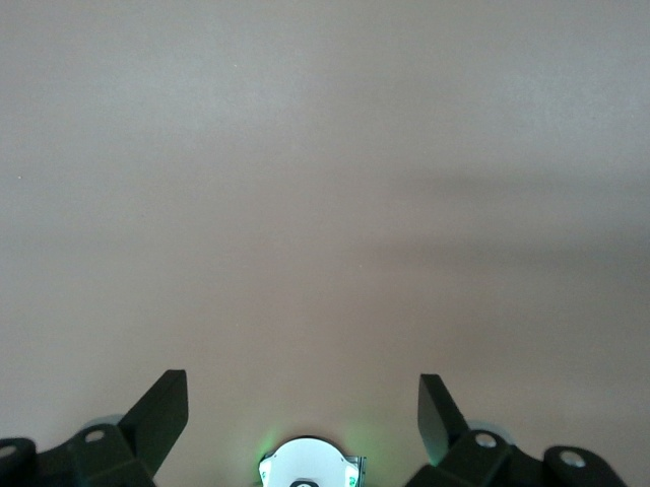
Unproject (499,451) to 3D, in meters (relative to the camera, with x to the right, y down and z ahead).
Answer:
(0.044, 0.053, 0.101)

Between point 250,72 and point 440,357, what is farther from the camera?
point 440,357

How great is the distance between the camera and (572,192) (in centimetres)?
58.0

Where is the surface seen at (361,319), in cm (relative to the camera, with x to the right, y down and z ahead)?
(5.4, 11.7, 65.0)

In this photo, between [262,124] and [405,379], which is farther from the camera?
[405,379]

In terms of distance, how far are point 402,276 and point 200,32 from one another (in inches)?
18.20

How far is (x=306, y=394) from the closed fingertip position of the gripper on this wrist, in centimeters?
56.5

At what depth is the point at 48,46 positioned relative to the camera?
21.94 inches

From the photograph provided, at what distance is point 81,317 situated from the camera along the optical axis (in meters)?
0.671

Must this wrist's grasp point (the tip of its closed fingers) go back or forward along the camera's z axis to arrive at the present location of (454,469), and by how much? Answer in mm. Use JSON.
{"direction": "back", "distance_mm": 70}

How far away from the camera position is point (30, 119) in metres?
0.585

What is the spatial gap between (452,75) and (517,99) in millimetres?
99

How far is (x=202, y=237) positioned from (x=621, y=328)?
27.16 inches

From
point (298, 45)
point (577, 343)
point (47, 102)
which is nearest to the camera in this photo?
point (298, 45)

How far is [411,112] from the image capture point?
560mm

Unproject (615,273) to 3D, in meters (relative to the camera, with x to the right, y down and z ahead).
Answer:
(0.449, 0.040, 0.609)

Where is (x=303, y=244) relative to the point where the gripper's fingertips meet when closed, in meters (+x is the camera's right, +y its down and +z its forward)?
(-0.029, -0.068, 0.455)

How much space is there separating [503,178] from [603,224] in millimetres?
173

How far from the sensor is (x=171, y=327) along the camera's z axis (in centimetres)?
66.9

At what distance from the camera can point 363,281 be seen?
0.632 metres

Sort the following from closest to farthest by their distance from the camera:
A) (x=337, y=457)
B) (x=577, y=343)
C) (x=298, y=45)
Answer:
(x=298, y=45)
(x=577, y=343)
(x=337, y=457)

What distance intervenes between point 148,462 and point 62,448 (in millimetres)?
26

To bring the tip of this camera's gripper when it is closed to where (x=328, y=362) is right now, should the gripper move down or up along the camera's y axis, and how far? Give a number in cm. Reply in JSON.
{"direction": "down", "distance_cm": 13.5}

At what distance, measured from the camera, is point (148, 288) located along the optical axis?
0.651m

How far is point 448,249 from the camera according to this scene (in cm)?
61.2

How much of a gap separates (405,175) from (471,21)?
0.721ft

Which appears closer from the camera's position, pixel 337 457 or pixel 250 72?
pixel 250 72
